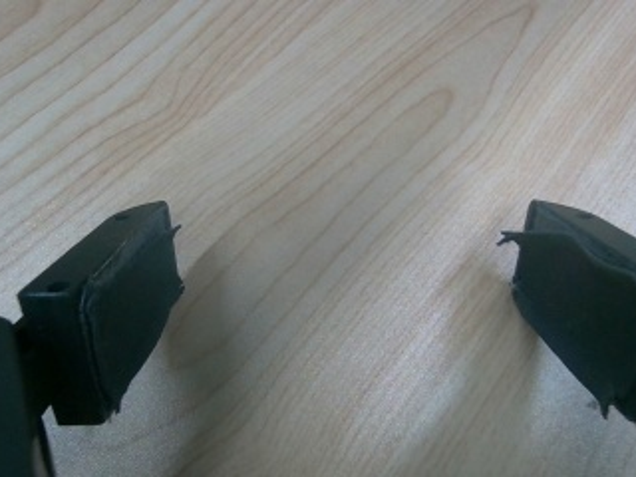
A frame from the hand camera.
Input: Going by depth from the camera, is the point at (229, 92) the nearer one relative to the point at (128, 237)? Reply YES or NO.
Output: NO
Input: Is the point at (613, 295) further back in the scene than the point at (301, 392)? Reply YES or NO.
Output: NO
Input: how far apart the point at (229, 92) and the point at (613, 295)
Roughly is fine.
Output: About 4 inches
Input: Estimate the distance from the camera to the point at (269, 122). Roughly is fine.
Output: About 5 inches
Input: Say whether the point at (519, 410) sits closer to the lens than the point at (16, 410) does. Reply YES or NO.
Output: NO
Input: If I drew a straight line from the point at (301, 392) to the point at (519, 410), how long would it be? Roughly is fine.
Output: About 2 inches
